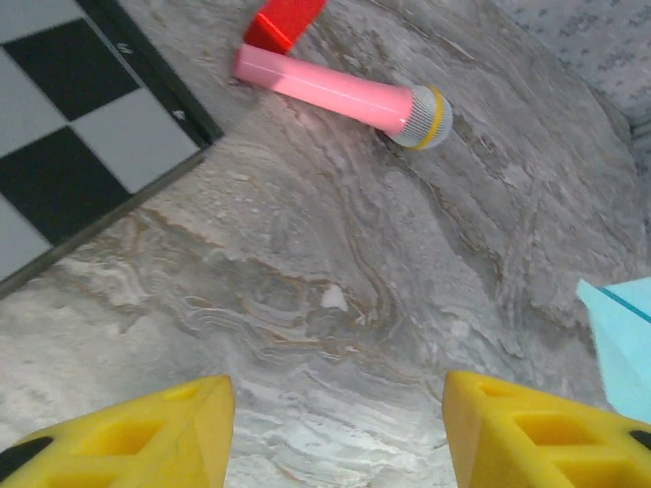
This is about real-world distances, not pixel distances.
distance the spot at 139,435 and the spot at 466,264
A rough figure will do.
13in
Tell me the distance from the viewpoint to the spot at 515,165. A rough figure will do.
18in
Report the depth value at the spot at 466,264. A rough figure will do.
15in
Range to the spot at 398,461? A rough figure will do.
11in
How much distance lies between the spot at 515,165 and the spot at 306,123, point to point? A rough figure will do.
11in
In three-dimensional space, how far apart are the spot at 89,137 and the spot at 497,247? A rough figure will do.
14in
